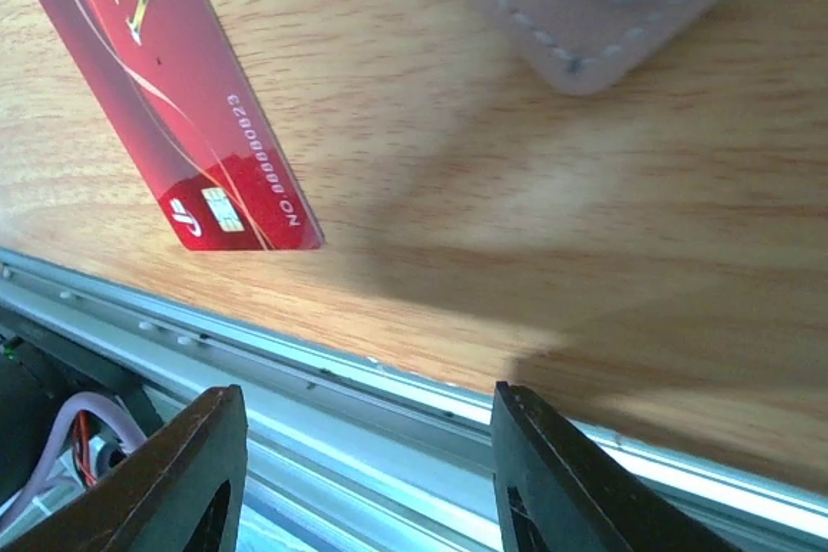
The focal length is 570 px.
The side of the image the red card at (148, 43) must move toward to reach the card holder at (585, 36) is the right.
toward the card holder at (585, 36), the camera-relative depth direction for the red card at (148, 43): closer
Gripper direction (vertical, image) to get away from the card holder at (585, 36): down.
